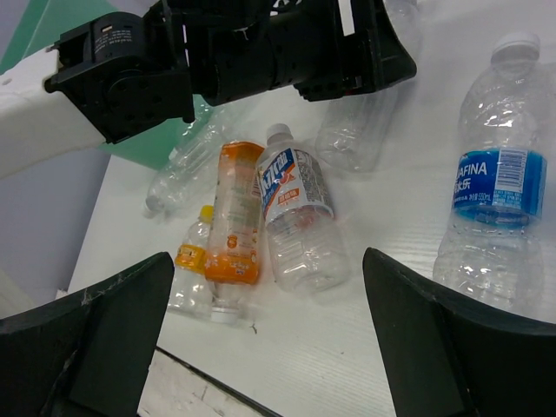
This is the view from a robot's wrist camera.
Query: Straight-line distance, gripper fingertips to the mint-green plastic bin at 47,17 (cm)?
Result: Approx. 42.9 cm.
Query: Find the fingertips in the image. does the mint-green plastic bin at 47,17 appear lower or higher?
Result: Higher.
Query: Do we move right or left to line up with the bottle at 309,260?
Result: Right.
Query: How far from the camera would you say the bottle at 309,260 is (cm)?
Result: Approx. 31.5 cm.
